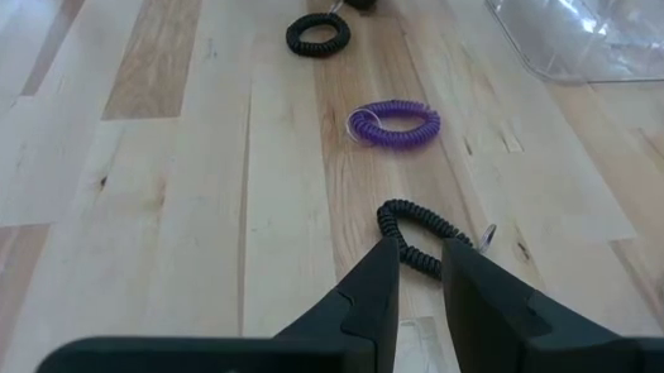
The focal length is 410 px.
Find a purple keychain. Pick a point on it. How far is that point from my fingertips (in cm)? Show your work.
Where the fingertips would meet: at (423, 254), depth ≈ 10.9 cm
Purple keychain: at (363, 123), depth ≈ 26.1 cm
Forward = object depth - fingertip depth = 26.1 - 10.9 = 15.2 cm
Right of the fingertips ≈ -2.3 cm
Down from the fingertips ≈ -5.7 cm
Distance = √(forward² + right² + down²) = √(15.2² + (-2.3)² + (-5.7)²) = 16.4 cm
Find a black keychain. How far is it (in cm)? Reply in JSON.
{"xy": [361, 1], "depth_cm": 35.3}
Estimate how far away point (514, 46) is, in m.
0.345
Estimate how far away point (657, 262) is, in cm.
22.4
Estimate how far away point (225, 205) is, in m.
0.221
